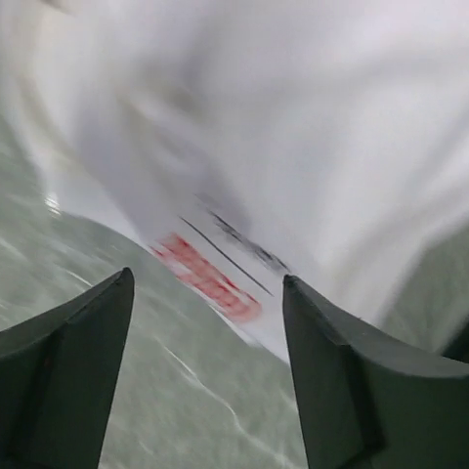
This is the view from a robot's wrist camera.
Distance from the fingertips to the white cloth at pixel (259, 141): 4.0 inches.
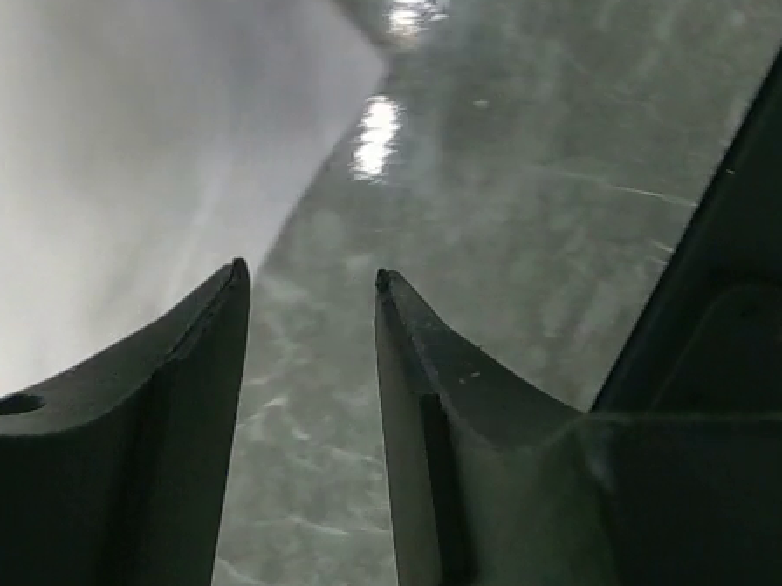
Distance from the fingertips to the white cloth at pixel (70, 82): 3.4 inches.
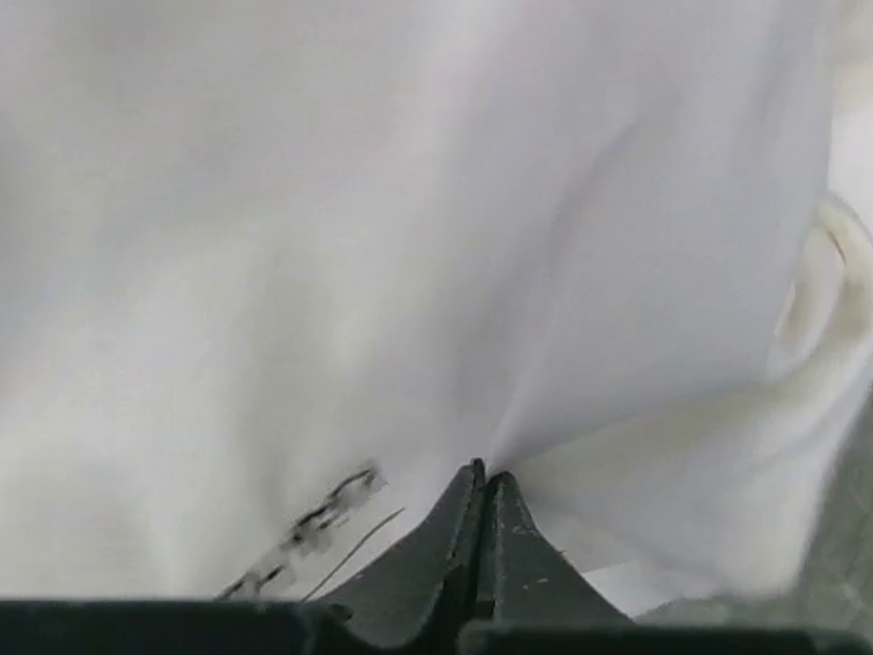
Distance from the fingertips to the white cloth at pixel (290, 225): 3.3 inches.
